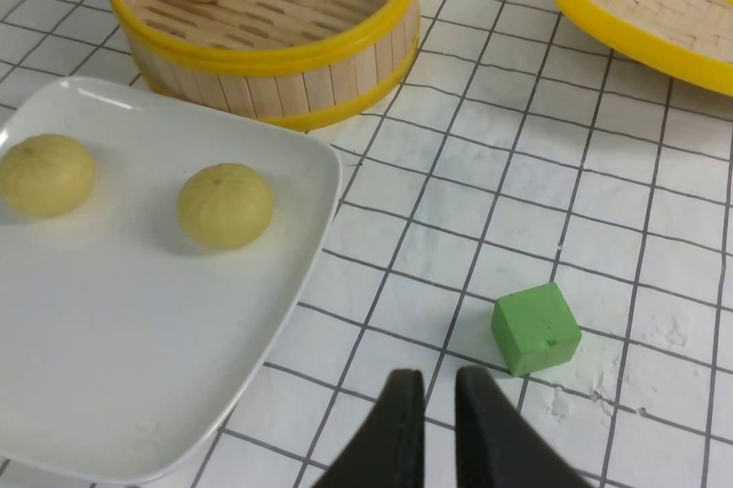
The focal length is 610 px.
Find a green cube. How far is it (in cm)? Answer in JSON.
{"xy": [537, 329], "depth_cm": 30.8}
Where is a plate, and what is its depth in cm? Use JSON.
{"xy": [290, 170], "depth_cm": 40.3}
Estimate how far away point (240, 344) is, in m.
0.34
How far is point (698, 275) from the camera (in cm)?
36.6
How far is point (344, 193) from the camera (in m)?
0.41
